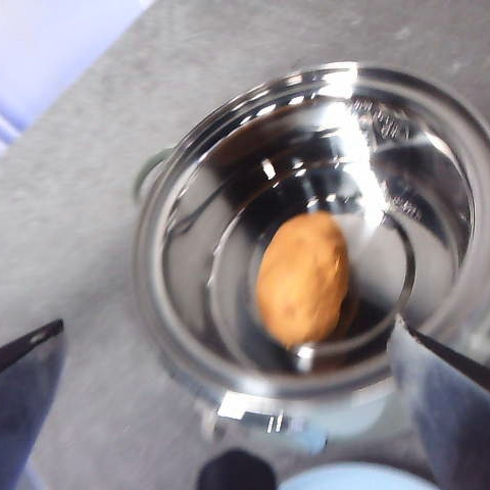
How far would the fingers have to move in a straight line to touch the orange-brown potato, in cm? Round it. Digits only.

17

